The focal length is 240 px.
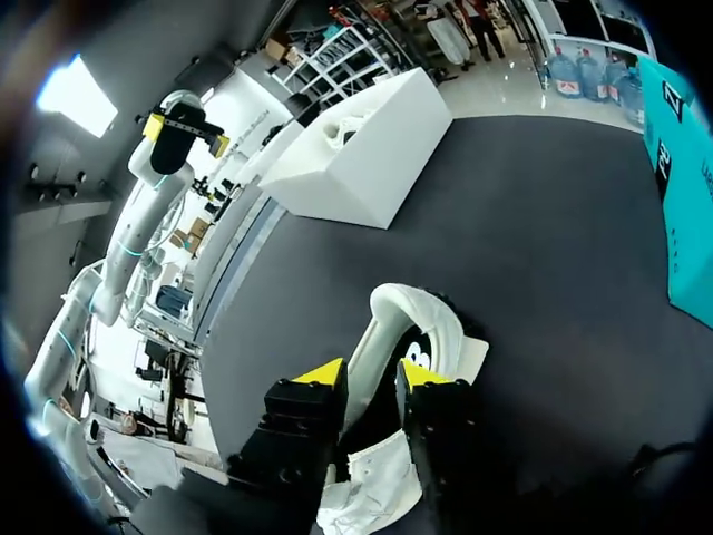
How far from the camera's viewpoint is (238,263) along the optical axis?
38.01 inches

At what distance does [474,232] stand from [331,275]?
23.9 cm

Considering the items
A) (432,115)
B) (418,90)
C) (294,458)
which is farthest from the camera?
(432,115)

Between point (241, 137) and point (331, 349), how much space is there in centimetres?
390.7

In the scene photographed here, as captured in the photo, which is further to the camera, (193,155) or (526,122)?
(193,155)

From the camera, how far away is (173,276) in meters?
3.093

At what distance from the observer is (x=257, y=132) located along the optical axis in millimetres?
3321

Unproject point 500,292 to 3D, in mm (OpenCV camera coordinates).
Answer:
(131, 19, 215)

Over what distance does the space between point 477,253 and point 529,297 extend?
8.2 cm

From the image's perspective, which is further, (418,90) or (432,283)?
(418,90)

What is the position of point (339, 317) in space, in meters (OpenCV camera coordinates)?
(-0.050, 0.063, 0.337)

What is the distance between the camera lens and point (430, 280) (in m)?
0.274

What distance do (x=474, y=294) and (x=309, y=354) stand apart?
25.4cm

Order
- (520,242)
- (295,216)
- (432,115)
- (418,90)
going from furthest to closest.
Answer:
(295,216) → (432,115) → (418,90) → (520,242)

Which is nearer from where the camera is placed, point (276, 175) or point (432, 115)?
point (432, 115)

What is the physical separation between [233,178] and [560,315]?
408.2cm

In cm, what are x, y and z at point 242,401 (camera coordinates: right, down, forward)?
(-28.7, 27.9, 39.8)

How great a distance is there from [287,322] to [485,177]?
414mm

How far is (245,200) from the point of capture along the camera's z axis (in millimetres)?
1421

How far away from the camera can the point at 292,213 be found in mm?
619

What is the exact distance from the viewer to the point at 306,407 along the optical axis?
0.239ft

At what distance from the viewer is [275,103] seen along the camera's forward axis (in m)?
3.349

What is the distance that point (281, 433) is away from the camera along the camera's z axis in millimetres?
62
